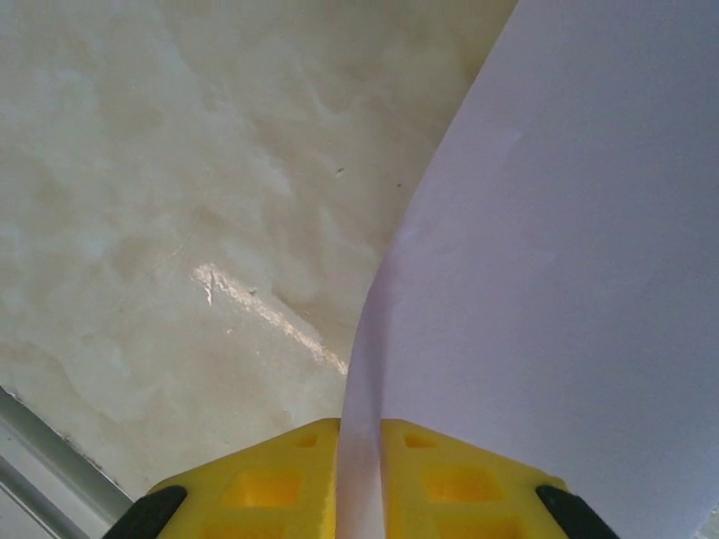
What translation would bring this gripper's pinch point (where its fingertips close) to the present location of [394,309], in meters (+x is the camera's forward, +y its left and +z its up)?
(0.024, -0.009, 0.026)

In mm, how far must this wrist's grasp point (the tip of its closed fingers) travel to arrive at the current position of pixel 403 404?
26

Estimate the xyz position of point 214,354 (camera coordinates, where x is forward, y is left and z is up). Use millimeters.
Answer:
(131, 43, -24)

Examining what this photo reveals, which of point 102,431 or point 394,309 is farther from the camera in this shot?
point 102,431

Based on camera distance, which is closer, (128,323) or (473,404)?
(473,404)

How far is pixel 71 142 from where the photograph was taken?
0.454 ft

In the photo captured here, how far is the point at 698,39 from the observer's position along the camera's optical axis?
0.10 meters

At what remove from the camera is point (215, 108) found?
0.418 feet

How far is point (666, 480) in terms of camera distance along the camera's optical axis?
0.10 meters

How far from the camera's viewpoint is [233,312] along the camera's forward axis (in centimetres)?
12.9

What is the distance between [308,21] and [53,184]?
0.314ft

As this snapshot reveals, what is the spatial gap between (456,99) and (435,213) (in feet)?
0.10

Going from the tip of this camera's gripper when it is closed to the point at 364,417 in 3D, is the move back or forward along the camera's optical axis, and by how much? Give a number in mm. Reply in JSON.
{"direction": "forward", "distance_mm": 23}

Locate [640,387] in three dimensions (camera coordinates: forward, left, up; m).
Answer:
(0.106, -0.068, -0.028)

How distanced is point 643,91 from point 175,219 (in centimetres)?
12.8

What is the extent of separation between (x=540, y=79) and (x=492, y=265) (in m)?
0.05

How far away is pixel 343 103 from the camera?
0.12 metres

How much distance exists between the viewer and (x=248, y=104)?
0.12 metres

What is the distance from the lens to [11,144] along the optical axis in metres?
0.14

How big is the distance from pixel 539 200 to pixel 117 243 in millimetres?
123

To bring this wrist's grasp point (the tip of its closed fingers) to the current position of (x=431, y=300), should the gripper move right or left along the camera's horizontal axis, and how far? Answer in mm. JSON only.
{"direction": "right", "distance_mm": 18}

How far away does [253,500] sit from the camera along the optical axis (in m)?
0.07

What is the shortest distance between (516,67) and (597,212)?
0.134 feet

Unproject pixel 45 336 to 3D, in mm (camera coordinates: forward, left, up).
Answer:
(144, 103, -20)
